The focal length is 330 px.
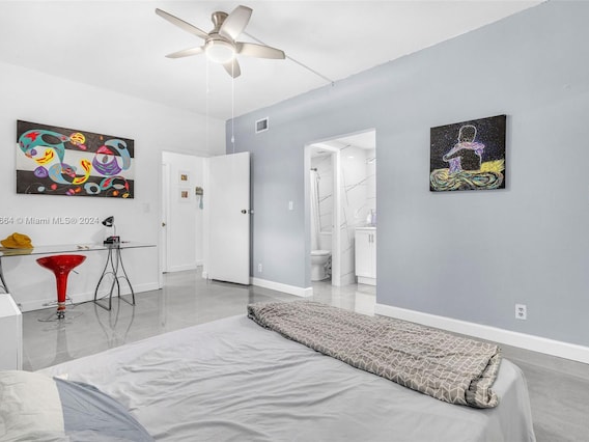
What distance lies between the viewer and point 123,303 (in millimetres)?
4119

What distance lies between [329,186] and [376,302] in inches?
102

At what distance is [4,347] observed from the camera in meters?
1.84

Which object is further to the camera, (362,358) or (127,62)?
(127,62)

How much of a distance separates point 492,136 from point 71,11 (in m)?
3.62

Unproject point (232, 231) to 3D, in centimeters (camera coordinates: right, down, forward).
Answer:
(-98, 17, 529)

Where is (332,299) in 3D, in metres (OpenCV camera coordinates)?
(0.49, 1.02, 4.30)

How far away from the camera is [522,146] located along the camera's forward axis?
268 centimetres

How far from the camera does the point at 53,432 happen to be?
72 cm

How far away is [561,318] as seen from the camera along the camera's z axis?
2507 mm

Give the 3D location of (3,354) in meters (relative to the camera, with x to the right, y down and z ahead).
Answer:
(-1.59, 0.73, 1.84)

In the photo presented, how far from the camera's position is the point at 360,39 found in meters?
3.10

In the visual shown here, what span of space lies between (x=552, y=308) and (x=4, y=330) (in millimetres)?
3656

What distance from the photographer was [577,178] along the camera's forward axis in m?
2.43

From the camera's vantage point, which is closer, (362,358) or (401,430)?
(401,430)

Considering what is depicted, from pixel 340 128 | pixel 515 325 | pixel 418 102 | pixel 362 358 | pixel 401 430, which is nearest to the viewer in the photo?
pixel 401 430

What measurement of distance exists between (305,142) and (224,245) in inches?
84.1

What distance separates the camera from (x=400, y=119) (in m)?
3.44

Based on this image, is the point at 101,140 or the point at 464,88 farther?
the point at 101,140

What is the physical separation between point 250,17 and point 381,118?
1747 mm

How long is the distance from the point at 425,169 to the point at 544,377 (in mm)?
1912

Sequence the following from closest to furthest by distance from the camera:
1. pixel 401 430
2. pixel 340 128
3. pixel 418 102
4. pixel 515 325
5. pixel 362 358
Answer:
pixel 401 430 → pixel 362 358 → pixel 515 325 → pixel 418 102 → pixel 340 128

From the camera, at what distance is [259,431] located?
92 centimetres
